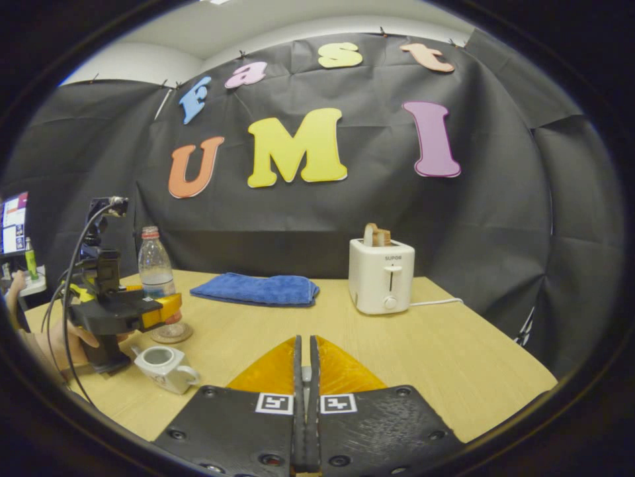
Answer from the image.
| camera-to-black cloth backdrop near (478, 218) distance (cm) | 59.0 |
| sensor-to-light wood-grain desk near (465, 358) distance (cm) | 23.8 |
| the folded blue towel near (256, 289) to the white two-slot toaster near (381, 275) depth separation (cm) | 14.6 |
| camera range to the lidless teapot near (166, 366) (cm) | 15.8 |
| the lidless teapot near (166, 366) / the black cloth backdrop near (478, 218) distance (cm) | 87.1 |
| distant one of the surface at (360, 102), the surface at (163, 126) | surface at (163, 126) |
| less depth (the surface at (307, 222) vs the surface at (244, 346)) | surface at (244, 346) |
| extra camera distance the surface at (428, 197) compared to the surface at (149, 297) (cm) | 35.7 |
